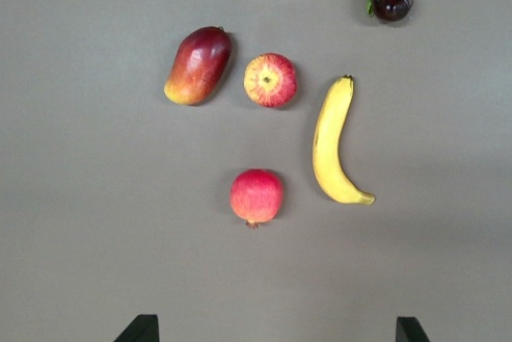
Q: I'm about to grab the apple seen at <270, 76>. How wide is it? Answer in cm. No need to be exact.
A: 7
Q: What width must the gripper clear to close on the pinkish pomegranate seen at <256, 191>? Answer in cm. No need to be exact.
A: 8
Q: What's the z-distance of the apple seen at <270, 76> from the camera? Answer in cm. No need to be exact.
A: 54
